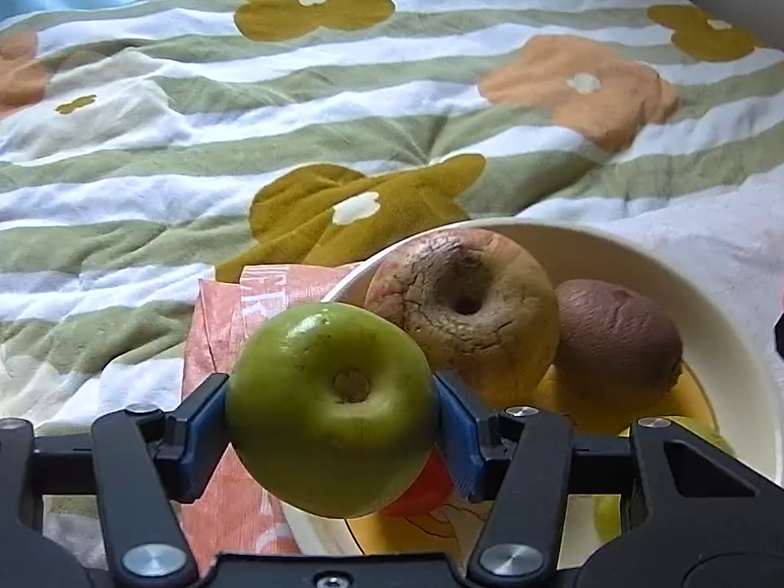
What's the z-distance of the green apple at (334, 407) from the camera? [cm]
12.5 centimetres.
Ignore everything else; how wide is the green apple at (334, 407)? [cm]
4.8 centimetres.
